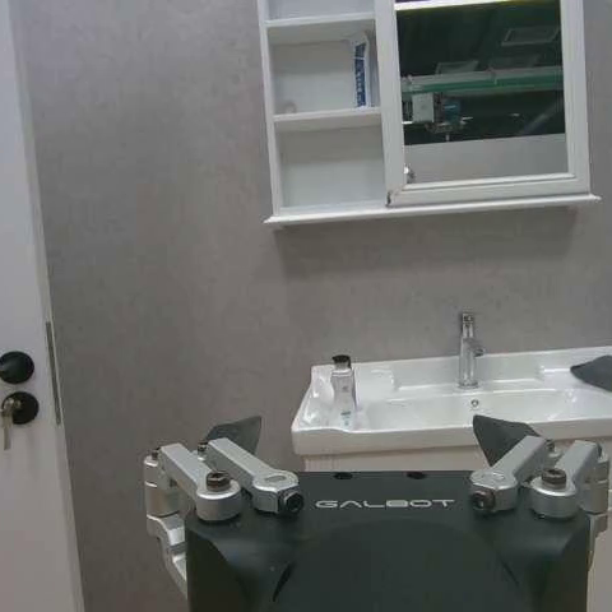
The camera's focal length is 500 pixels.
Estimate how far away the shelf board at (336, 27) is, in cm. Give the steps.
True size ~ 25.3 cm
Opposite edges: (268, 33), (374, 24)
Size in pixels = sqrt((374 - 268)**2 + (33 - 24)**2) = 106 px
Depth = focal length * true size / size in pixels = 500 * 25.3 / 106 = 119.3 cm
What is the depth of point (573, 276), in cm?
127.9
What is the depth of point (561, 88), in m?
1.16
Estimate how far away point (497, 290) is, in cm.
128.8
